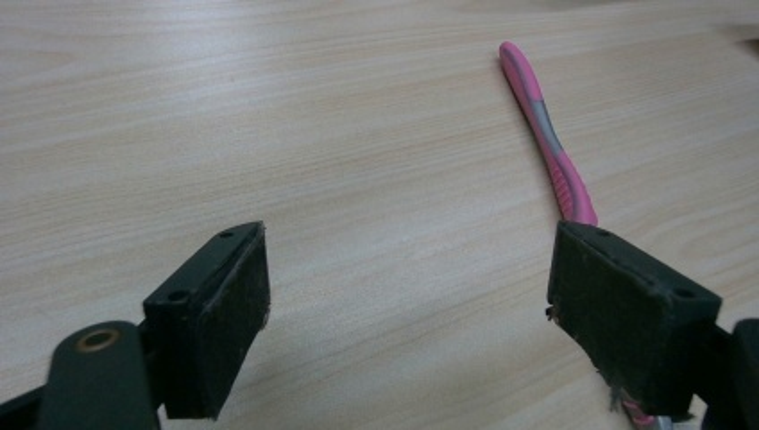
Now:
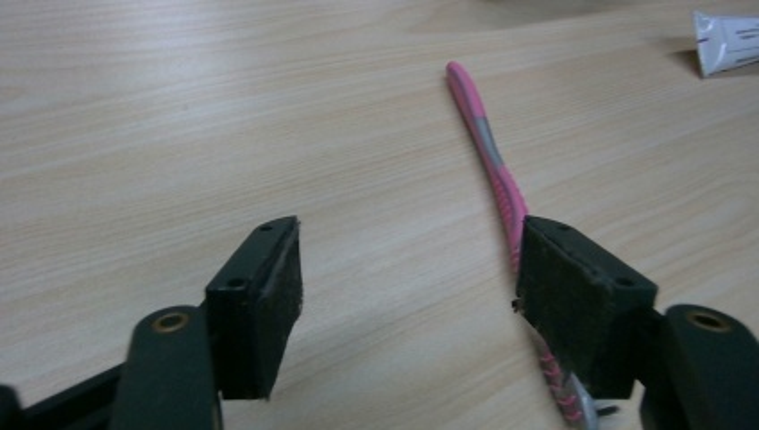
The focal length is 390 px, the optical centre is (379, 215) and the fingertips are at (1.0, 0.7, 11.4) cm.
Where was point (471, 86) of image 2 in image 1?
[527, 68]
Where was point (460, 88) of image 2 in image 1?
[515, 70]
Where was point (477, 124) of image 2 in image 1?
[533, 108]
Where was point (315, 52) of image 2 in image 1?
[361, 29]
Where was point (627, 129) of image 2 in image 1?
[692, 120]
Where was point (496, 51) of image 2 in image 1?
[551, 33]
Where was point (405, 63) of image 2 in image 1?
[456, 43]
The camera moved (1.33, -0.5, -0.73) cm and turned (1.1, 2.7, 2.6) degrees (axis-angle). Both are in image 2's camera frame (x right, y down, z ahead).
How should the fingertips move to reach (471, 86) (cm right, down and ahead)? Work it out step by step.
Match in image 1: (527, 68)
Lens distortion: small
Without the rotation = (527, 68) rotated by (-1.1, -2.7, -2.6) degrees = (499, 73)
Shift in x = 499 − 471 = 28 px
Pixels from centre = 499 − 379 = 120 px
Depth = (focal length × move right − pixels from centre × move ahead) / shift = (390 × 1.33 − 120 × (-0.73)) / 28 = (518.7 − (-87.6)) / 28 = 606.3 / 28 = 21.7 cm
Right of the camera = (x − centre x) × depth / focal length = (471 − 379) × 21.7 / 390 = 5.1 cm
Down from the camera = (y − centre y) × depth / focal length = (86 − 215) × 21.7 / 390 = -7.2 cm
Offset = (right, down, depth) − fingertips = (5.1, -7.2, 21.7) − (1.0, 0.7, 11.4) = (4.1, -7.9, 10.3) cm
If I closed now, would that point be between the fingertips? no
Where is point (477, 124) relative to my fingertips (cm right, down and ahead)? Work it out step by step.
Match in image 1: (533, 108)
Lens distortion: small
Without the rotation = (533, 108) rotated by (-1.1, -2.7, -2.6) degrees = (507, 111)
Shift in x = 507 − 477 = 30 px
Pixels from centre = 507 − 379 = 128 px
Depth = (focal length × move right − pixels from centre × move ahead) / shift = (390 × 1.33 − 128 × (-0.73)) / 30 = (518.7 − (-93.44)) / 30 = 612.14 / 30 = 20.4 cm
Right of the camera = (x − centre x) × depth / focal length = (477 − 379) × 20.4 / 390 = 5.1 cm
Down from the camera = (y − centre y) × depth / focal length = (124 − 215) × 20.4 / 390 = -4.8 cm
Offset = (right, down, depth) − fingertips = (5.1, -4.8, 20.4) − (1.0, 0.7, 11.4) = (4.1, -5.5, 9.0) cm
If I closed now, would that point be between the fingertips? no
